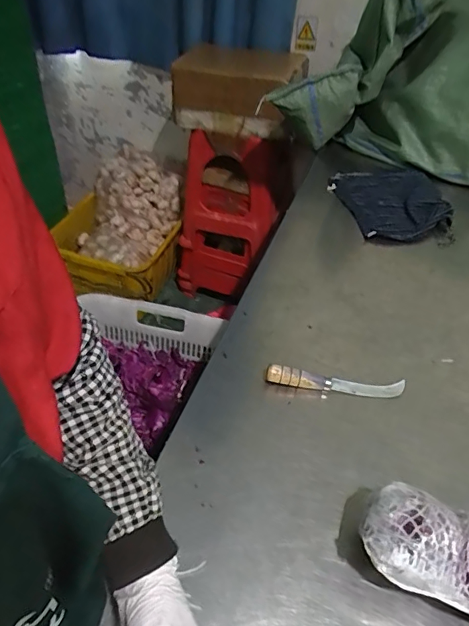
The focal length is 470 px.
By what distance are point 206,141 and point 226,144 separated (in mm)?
75

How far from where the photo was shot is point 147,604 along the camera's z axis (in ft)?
1.17

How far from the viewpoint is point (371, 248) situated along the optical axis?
3.222 ft

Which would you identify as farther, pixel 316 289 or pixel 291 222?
pixel 291 222

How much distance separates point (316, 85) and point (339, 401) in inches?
31.87

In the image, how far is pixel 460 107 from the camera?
108.9 centimetres

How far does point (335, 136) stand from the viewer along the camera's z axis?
1.31 m

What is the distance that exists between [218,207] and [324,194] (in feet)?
1.98

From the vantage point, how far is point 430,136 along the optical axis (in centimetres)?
116.2

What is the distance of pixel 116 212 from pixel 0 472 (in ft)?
5.68

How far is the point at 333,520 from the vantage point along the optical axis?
54.5 cm

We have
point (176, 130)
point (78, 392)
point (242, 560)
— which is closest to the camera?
point (78, 392)

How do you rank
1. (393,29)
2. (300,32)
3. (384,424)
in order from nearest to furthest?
(384,424) → (393,29) → (300,32)

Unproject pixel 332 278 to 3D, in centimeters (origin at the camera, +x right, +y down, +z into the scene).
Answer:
(19.1, -6.7, 90.6)

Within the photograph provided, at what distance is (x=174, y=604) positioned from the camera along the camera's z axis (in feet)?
1.19

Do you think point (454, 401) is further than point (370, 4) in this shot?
No

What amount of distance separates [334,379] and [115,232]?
134.1 cm

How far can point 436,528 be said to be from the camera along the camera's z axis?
44.5 centimetres

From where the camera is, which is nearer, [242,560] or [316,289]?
[242,560]

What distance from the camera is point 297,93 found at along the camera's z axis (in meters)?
1.12

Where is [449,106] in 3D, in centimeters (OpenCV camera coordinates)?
(50.5, -48.5, 110.2)

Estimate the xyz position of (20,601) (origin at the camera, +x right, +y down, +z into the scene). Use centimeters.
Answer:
(-12.5, 16.8, 27.0)

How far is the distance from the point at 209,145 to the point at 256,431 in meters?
1.18
